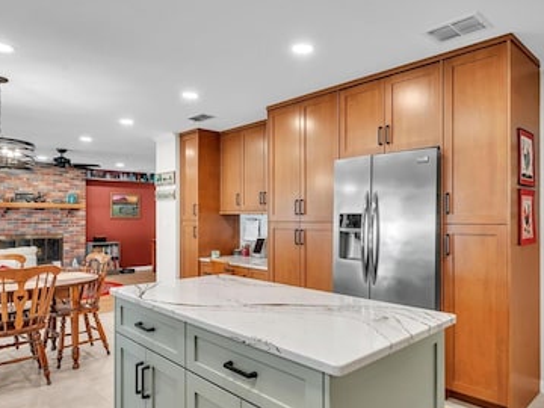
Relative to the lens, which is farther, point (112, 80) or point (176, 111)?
point (176, 111)

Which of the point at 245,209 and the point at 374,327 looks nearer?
the point at 374,327

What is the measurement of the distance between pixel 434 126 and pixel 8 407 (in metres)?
3.57

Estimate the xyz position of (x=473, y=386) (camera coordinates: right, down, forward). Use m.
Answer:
(1.37, 1.23, 2.70)

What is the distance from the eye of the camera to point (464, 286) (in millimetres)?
2737

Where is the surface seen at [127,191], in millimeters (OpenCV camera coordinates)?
(-3498, -297, 10655)

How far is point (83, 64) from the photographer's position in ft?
10.9

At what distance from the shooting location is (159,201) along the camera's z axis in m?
6.27

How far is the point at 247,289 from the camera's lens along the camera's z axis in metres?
2.26

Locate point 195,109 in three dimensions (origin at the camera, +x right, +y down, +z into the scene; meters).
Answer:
(-0.79, -1.00, 4.59)

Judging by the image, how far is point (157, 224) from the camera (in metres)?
6.31

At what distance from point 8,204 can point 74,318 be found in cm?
608

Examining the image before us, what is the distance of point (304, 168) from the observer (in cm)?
394

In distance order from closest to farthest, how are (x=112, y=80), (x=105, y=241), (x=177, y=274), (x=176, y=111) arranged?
(x=112, y=80), (x=176, y=111), (x=177, y=274), (x=105, y=241)

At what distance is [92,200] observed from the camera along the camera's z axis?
33.2ft

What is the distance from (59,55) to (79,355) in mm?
2601

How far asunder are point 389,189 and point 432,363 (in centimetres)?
172

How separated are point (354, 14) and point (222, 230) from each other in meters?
3.82

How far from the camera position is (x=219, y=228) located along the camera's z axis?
5718mm

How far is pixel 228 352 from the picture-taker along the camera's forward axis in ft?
4.88

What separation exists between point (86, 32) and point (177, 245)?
3.53 metres

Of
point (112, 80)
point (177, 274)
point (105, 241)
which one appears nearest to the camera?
point (112, 80)
